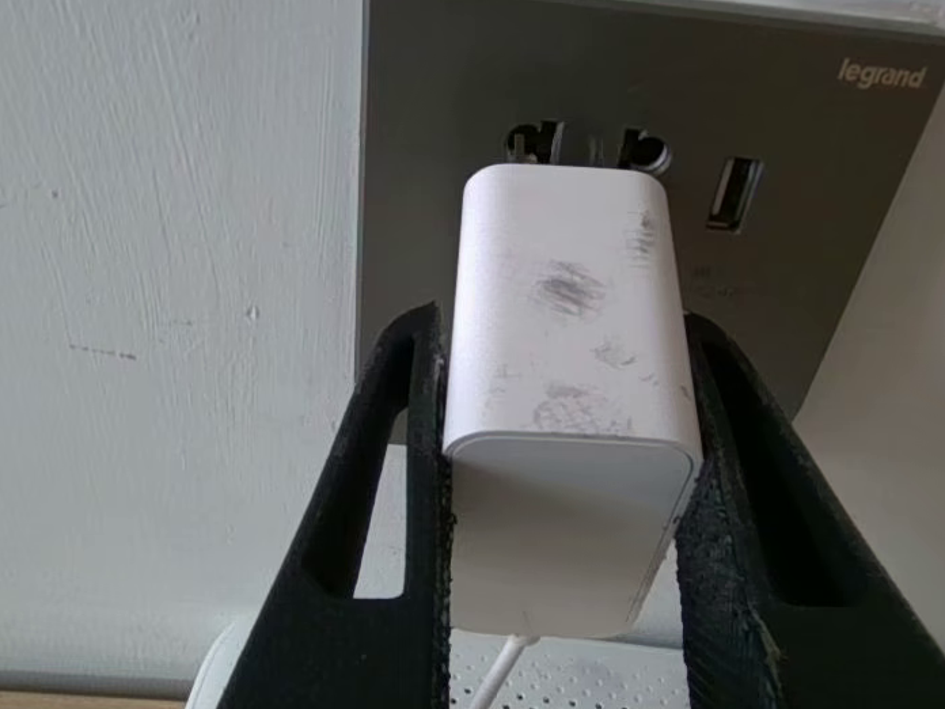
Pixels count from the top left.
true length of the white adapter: 66mm
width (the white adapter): 28mm
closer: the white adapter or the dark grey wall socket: the white adapter
